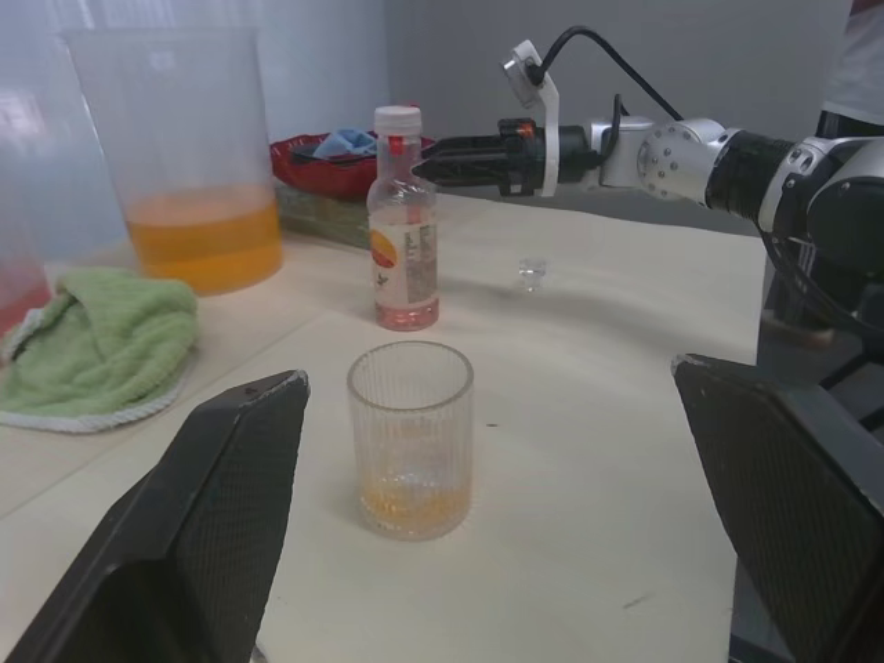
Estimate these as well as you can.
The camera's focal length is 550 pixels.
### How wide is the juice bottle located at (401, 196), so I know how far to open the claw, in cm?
5.5

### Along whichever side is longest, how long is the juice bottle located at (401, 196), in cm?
19.6

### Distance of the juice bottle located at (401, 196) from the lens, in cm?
46.1

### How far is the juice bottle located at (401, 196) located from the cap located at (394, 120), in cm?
6.0

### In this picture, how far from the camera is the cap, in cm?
44.0

